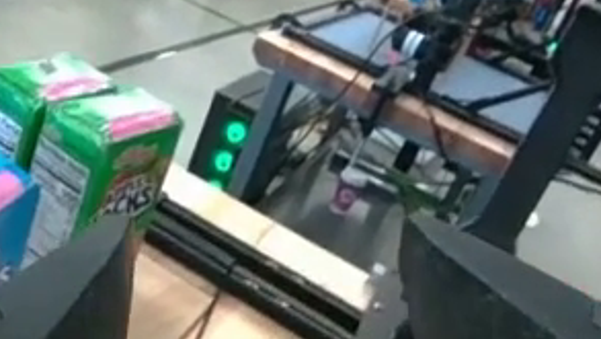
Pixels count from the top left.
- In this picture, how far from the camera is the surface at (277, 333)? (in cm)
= 68.8
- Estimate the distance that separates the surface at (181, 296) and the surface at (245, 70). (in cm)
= 383.6
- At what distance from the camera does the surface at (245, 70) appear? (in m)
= 4.192
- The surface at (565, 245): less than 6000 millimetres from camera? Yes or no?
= yes
